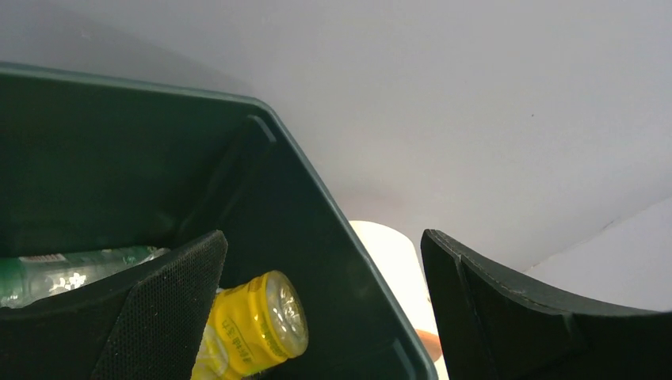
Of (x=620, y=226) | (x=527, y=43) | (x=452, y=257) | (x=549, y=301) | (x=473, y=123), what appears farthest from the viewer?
(x=620, y=226)

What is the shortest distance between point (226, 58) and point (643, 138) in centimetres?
68.6

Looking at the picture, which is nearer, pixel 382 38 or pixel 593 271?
pixel 382 38

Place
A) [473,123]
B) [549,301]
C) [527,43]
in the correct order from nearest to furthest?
[549,301] → [527,43] → [473,123]

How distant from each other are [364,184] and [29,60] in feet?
1.33

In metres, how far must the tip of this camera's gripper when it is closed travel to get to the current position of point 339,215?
0.17

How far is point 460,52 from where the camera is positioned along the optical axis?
1.250ft

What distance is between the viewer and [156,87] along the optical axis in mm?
274

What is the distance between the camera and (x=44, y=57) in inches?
11.77

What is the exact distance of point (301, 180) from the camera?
0.33 meters

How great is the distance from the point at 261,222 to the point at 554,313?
0.33 m

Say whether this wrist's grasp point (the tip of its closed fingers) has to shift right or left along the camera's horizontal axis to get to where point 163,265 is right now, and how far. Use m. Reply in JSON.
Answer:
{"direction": "left", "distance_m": 0.044}

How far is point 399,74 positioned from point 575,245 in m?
0.84

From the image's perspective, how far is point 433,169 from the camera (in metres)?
0.54

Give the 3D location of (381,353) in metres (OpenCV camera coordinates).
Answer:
(0.036, 0.134, 0.287)

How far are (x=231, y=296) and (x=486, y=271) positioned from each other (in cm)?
21.1

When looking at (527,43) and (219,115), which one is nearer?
(219,115)

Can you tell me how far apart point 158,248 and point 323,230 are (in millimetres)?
254

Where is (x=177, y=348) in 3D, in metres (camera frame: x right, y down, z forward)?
(-0.050, 0.048, 0.105)

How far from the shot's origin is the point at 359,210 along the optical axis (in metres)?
0.59

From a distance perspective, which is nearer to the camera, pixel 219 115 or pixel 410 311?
pixel 219 115

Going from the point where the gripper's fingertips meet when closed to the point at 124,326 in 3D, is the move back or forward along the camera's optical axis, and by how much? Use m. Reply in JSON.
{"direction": "back", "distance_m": 0.070}

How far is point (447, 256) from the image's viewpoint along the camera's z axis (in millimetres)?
117

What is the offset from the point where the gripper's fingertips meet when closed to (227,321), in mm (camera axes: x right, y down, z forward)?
(-73, 73, 97)

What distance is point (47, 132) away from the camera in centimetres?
24.7

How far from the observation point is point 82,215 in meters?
0.33

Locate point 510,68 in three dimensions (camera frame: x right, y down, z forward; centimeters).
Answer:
(20.7, -15.2, 41.2)
